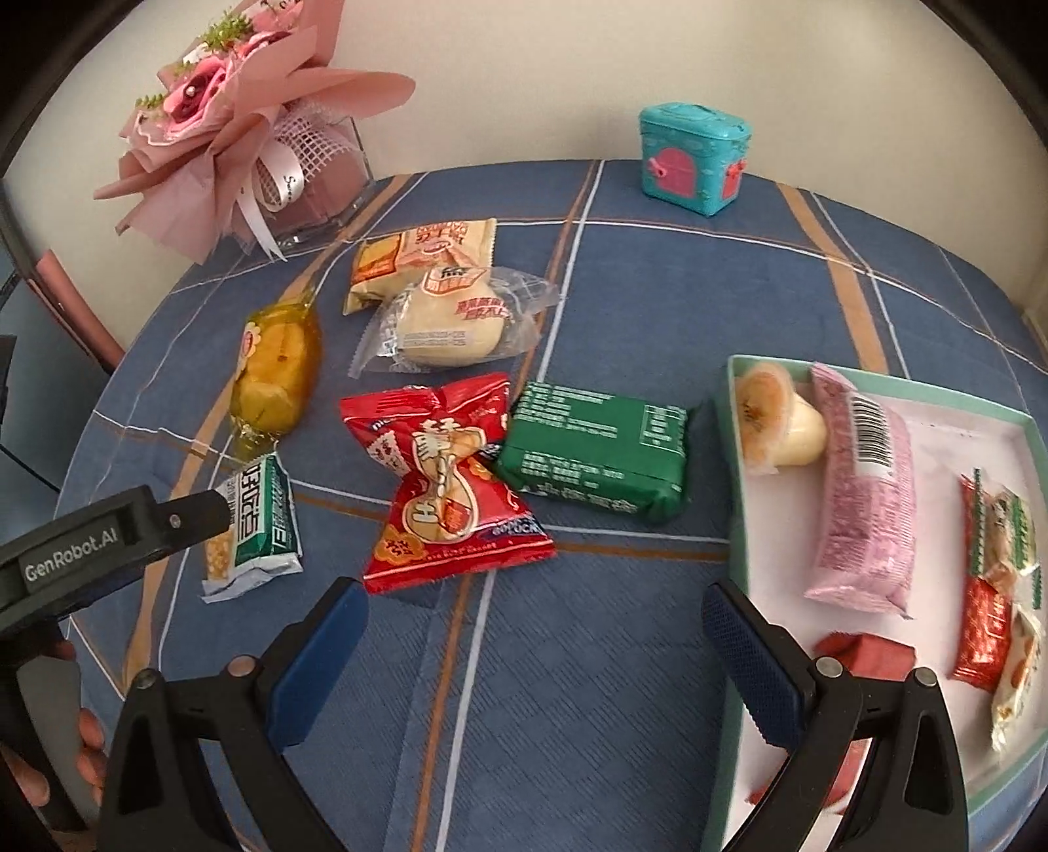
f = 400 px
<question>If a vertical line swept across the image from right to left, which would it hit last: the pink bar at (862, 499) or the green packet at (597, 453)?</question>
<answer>the green packet</answer>
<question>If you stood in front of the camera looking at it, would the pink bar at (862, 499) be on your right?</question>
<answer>no</answer>
